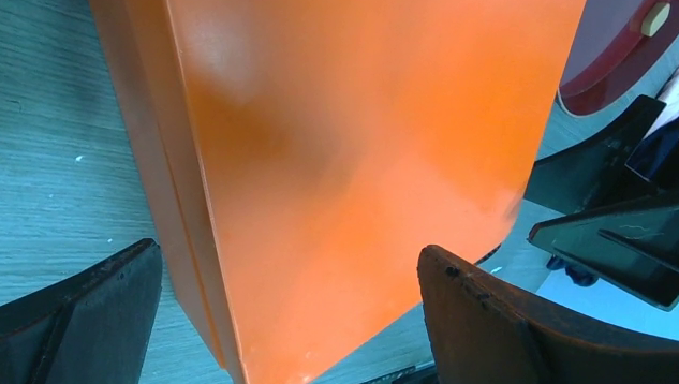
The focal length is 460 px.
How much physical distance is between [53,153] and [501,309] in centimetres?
16.0

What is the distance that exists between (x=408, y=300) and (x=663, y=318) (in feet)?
2.366

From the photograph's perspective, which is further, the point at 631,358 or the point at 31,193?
the point at 31,193

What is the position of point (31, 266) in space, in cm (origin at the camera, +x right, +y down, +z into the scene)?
(-12.8, 3.1, 18.1)

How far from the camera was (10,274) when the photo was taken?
0.578 feet

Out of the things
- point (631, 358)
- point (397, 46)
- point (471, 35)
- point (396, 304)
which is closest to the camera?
point (631, 358)

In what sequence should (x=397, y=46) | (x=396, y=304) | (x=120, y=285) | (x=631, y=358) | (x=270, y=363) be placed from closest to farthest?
(x=631, y=358) < (x=120, y=285) < (x=397, y=46) < (x=270, y=363) < (x=396, y=304)

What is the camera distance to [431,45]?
0.158 meters

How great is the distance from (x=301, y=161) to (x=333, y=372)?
0.354m

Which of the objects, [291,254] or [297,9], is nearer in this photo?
[297,9]

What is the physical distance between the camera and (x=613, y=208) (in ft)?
0.901

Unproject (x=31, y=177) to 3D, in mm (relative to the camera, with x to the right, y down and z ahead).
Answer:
(-115, -5, 163)

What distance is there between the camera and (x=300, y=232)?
16.2 cm

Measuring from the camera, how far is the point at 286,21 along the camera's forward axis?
11.4cm

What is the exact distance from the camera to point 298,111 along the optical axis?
132 millimetres

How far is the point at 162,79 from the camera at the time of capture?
11.3 centimetres

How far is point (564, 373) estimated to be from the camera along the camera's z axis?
0.234 ft

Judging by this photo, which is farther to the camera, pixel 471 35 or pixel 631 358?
pixel 471 35

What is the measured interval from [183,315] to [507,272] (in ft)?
1.691

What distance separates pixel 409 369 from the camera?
60.1cm

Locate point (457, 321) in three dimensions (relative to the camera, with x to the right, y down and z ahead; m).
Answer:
(0.028, 0.031, 0.115)

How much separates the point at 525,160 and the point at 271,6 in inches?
7.88

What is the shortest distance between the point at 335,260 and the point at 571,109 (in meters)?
0.338
